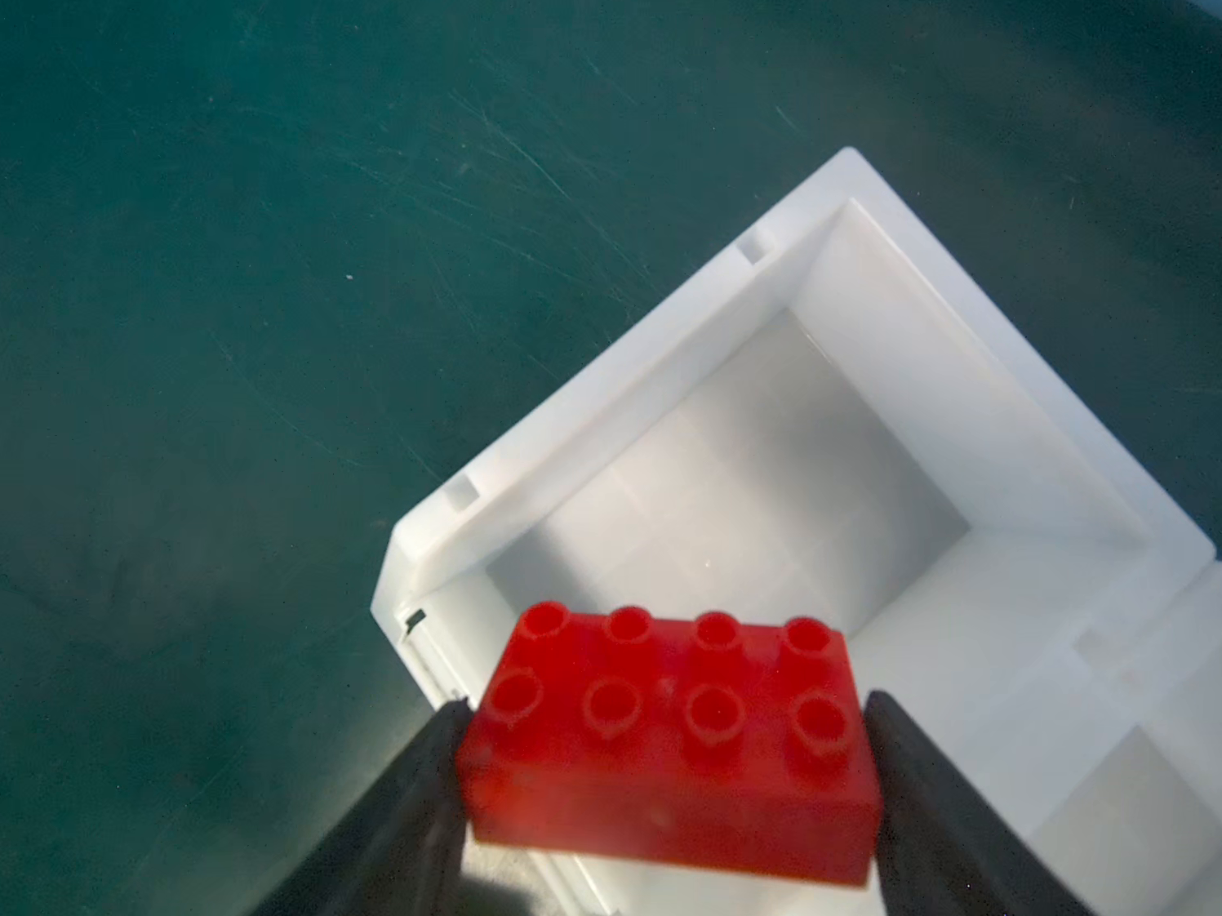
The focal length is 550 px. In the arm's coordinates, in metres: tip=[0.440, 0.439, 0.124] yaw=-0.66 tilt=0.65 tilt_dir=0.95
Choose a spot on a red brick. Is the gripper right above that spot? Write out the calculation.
Red brick: at (665, 775)
Spot straight below the gripper: (650, 749)
Offset right in the image ~ 0.002 m
Offset up in the image ~ 0.002 m
Image right, in the arm's axes = (cos(yaw), sin(yaw)) = (cos(-0.66), sin(-0.66)) = (0.790, -0.613)
Image up, in the arm's axes = (-sin(yaw), cos(yaw)) = (0.613, 0.790)
Move = offset right * image right + offset up * image up = 0.002 * (0.790, -0.613) + 0.002 * (0.613, 0.790) = (0.003, 0.000) m
Goal = tip + move = (0.440, 0.439) + (0.003, 0.000) = (0.443, 0.439) m
Length of the move = sqrt(0.003**2 + 0.000**2) = 0.003 m
Lined up (within 0.02 m)? 0.003 < 0.02, so yes
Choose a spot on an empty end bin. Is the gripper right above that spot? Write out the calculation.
Empty end bin: at (632, 371)
Spot straight below the gripper: (650, 749)
Offset right in the image ~ -0.006 m
Offset up in the image ~ 0.071 m
Image right, in the arm's axes = (cos(yaw), sin(yaw)) = (cos(-0.66), sin(-0.66)) = (0.790, -0.613)
Image up, in the arm's axes = (-sin(yaw), cos(yaw)) = (0.613, 0.790)
Move = offset right * image right + offset up * image up = -0.006 * (0.790, -0.613) + 0.071 * (0.613, 0.790) = (0.039, 0.060) m
Goal = tip + move = (0.440, 0.439) + (0.039, 0.060) = (0.479, 0.499) m
Length of the move = sqrt(0.039**2 + 0.060**2) = 0.072 m
Lined up (within 0.02 m)? 0.072 >= 0.02, so no
